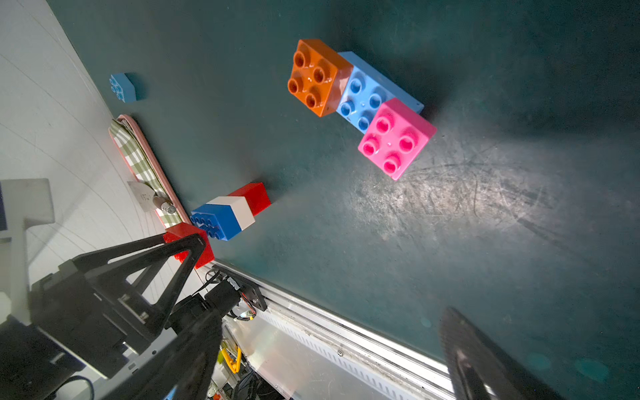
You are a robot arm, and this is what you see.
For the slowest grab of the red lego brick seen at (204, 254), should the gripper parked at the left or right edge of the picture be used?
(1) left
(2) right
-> (2) right
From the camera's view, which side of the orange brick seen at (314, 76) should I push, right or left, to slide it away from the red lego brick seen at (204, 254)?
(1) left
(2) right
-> (1) left
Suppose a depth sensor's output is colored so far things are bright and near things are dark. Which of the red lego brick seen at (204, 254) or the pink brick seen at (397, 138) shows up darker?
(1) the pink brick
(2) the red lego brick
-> (1) the pink brick
